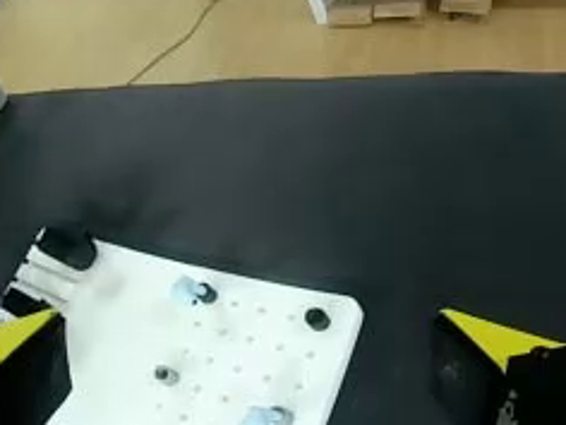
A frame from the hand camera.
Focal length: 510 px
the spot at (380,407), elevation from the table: 0 centimeters.
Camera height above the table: 27 centimeters.
